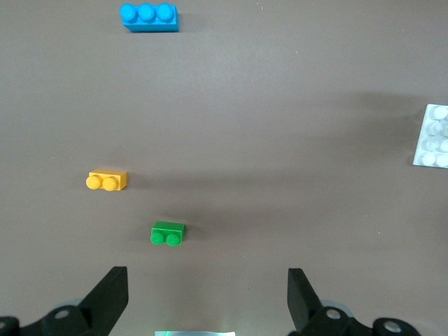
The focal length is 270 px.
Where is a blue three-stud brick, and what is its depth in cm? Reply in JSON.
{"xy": [145, 17], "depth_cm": 46.0}
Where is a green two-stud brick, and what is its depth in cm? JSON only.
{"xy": [166, 232], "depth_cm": 56.0}
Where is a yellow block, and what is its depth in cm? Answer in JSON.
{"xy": [108, 180], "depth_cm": 52.4}
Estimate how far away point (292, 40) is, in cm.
51.6
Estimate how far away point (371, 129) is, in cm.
55.5
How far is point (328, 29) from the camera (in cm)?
51.2
